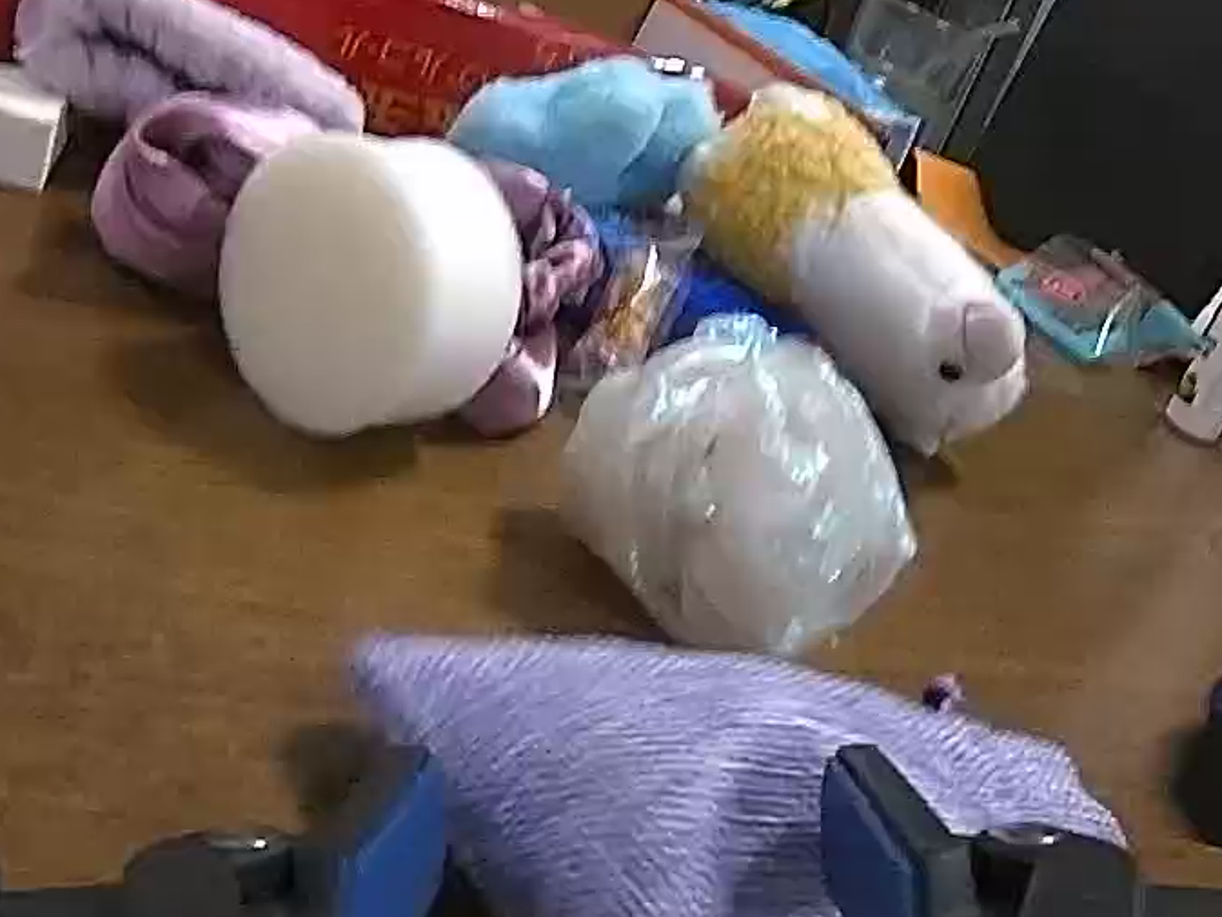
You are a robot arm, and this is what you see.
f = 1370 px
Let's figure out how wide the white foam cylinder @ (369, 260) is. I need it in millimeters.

61 mm.

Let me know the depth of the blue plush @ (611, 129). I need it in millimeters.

370 mm.

